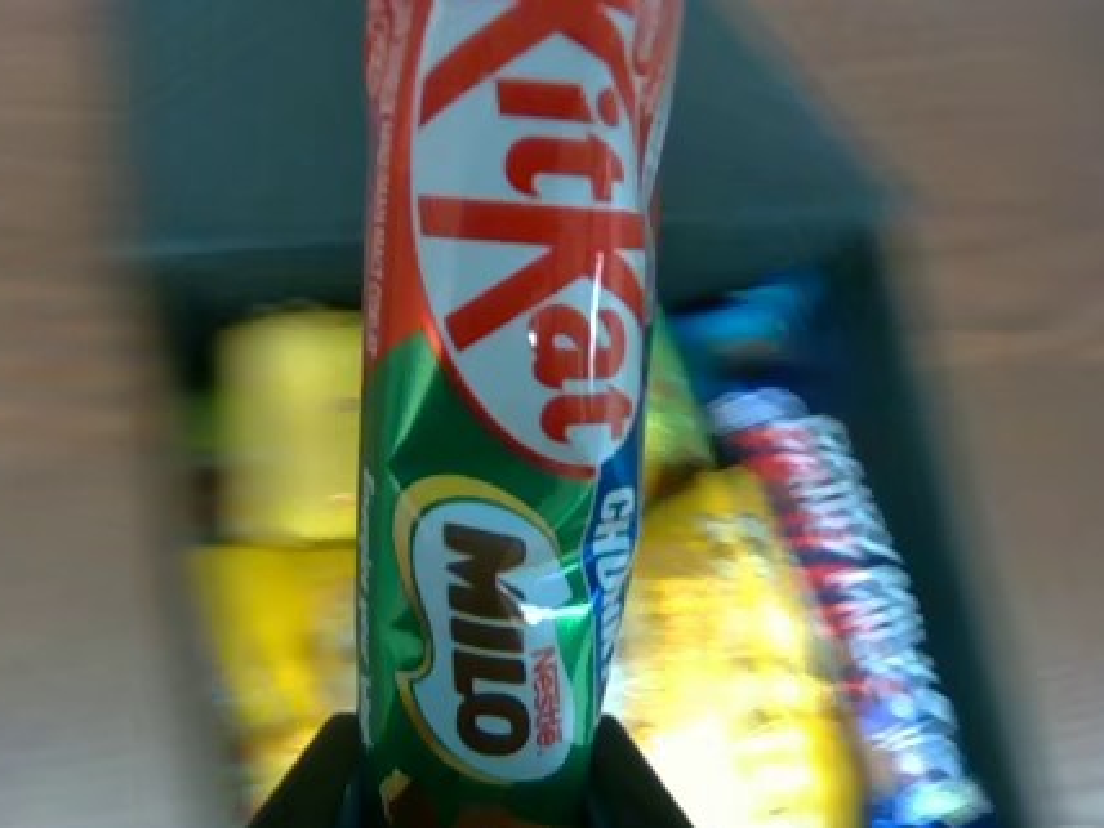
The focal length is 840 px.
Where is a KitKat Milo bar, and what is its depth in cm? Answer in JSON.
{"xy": [519, 88], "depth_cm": 5.6}
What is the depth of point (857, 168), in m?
0.23
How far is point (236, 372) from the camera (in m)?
0.19
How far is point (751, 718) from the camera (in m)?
0.21
